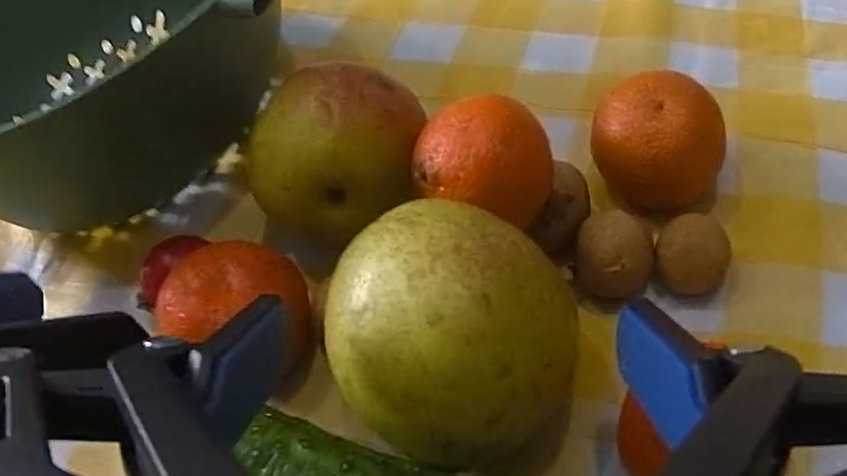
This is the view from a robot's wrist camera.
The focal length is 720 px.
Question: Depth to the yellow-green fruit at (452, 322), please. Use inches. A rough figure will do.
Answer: 6 inches

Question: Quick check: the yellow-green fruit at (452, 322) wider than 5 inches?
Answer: no

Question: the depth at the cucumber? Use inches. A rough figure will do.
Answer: 6 inches

